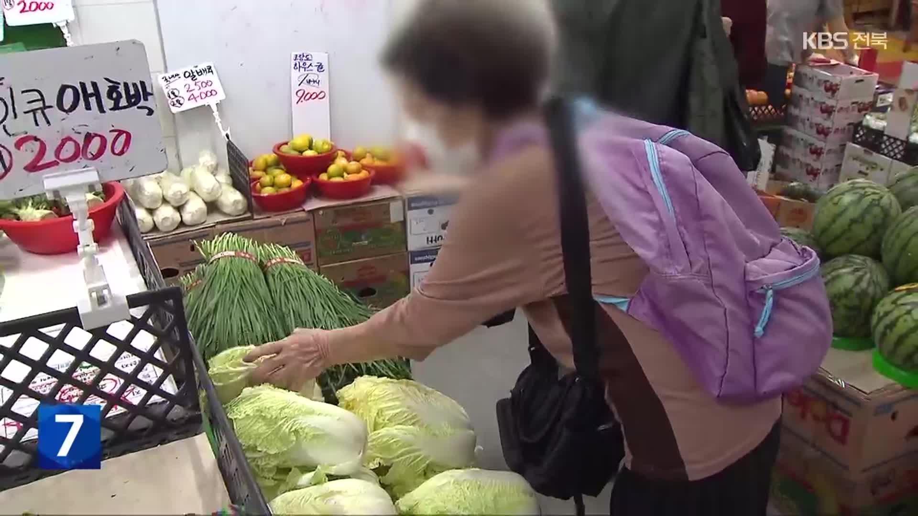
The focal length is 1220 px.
the sign clip holder end-to-end length - 0.19m.
greater camera distance (the handwritten price tag @ (310,93), the napa cabbage @ (471,494)) - The handwritten price tag.
max dimension of the purple backpack - 0.46m.
the handwritten price tag @ (310,93) tip-to-tip length - 0.23m.
estimated 3D distance, the purple backpack @ (706,259) to the sign clip holder @ (87,250) - 0.77m.
